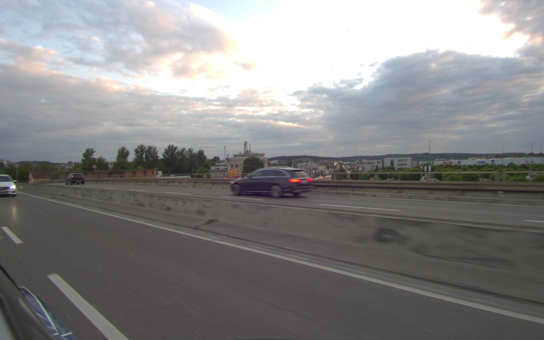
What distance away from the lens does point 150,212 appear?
10.1m

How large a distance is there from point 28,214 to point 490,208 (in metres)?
16.3

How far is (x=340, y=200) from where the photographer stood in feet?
40.3

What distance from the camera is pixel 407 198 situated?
12.5m

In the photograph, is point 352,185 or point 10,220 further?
point 352,185

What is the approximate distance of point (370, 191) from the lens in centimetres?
1455

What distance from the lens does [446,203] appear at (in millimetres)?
10995

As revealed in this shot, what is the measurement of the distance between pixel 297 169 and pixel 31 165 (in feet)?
139

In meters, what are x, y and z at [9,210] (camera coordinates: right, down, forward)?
(-10.96, 1.70, 11.98)

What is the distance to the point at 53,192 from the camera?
21.3 m

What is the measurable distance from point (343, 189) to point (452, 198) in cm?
520

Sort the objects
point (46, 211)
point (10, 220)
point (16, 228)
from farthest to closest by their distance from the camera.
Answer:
point (46, 211), point (10, 220), point (16, 228)

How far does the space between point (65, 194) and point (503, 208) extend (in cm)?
2308

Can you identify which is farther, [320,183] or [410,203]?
[320,183]

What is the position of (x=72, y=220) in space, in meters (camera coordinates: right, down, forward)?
(-6.21, 1.60, 8.97)

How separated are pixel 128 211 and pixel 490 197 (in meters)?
13.7

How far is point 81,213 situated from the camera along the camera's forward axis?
10666 mm

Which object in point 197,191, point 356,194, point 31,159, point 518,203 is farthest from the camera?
point 31,159

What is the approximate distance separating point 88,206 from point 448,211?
14472mm

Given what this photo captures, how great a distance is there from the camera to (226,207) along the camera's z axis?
7.66 m

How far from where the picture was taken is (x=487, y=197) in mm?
10940

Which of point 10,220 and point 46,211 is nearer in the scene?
point 10,220

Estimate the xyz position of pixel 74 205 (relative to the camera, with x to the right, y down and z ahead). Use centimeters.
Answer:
(-927, 170, 1358)
